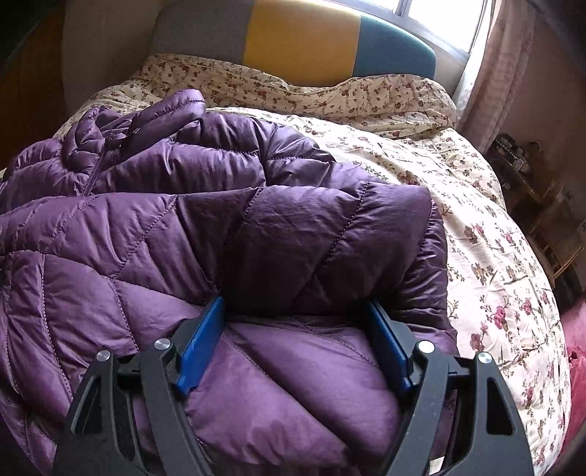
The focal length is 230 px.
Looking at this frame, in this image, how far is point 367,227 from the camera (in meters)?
0.10

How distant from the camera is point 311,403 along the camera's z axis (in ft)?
0.21

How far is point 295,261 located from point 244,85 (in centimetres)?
70.1

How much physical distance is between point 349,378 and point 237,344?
0.05 m

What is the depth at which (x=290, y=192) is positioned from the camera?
109 millimetres

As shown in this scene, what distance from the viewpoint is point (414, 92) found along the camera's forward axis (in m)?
0.61

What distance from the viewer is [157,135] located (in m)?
0.14

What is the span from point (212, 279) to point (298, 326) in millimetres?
48

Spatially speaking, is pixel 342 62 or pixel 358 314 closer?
pixel 358 314

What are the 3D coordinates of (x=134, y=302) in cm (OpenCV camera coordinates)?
(-7.2, 2.5, 8.2)

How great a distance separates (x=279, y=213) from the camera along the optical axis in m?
0.10

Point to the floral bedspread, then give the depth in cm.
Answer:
(476, 227), 20.1 cm

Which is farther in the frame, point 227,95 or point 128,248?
point 227,95

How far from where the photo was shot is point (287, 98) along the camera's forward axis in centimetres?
58.0

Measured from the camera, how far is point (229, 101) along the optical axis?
601mm

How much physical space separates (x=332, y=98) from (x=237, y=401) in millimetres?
754

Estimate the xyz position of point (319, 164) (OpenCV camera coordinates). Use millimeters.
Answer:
(18, -55, 146)
